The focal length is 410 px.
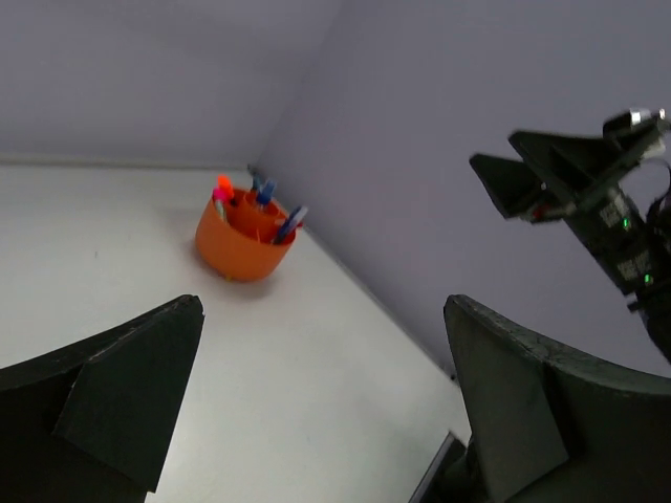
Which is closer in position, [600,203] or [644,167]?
[600,203]

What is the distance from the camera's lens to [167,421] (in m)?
0.121

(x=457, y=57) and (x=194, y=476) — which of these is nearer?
(x=194, y=476)

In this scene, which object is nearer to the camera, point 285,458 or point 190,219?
point 285,458

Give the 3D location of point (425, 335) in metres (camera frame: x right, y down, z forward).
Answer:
(0.186, 0.168, 0.881)

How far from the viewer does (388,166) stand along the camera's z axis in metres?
0.866

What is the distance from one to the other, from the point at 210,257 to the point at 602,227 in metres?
0.512

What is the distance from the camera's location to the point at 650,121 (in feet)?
1.114

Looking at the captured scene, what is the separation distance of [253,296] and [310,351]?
0.420 feet

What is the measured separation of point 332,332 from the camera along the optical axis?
703 millimetres

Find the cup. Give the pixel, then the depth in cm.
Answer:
[243, 250], 61.3 cm

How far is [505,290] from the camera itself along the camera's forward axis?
780 mm

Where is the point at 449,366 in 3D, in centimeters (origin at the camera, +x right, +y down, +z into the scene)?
(23.0, 22.6, 85.1)

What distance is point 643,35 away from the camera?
0.610 m

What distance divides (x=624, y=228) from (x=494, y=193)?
0.125 meters

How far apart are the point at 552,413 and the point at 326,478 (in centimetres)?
47.4

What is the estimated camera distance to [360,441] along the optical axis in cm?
55.6

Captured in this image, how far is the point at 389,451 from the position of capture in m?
0.572
